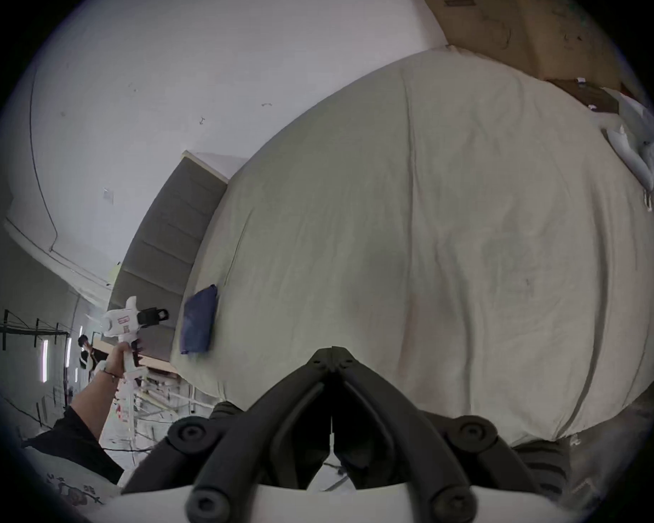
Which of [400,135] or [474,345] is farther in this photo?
[400,135]

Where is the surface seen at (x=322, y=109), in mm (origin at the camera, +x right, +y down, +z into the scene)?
(-22, -637, 698)

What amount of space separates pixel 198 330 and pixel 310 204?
44.3cm

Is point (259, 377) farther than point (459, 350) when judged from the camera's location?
Yes

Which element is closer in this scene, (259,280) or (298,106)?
(259,280)

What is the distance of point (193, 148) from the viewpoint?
986 mm

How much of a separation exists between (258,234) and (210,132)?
0.945m

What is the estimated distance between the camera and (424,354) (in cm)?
18.0

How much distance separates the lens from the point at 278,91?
753mm

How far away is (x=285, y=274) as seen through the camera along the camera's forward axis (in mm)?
367

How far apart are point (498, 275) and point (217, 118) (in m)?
1.319

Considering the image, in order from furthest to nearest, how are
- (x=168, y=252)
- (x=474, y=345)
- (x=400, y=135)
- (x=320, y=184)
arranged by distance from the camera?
1. (x=168, y=252)
2. (x=320, y=184)
3. (x=400, y=135)
4. (x=474, y=345)

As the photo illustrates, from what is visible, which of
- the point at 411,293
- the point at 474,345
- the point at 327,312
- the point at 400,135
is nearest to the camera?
the point at 474,345

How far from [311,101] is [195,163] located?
0.814m

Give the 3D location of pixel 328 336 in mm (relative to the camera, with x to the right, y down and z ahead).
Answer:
(2, 101, 259)

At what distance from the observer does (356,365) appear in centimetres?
8.4

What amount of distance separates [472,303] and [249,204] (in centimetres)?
68.7

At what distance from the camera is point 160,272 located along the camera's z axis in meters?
0.749

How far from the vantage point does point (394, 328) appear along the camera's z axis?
8.34 inches

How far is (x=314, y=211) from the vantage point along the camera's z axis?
39.4 centimetres

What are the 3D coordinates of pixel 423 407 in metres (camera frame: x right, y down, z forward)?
(0.098, 0.147, 0.154)

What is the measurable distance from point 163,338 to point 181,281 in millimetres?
286

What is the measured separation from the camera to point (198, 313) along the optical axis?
494mm
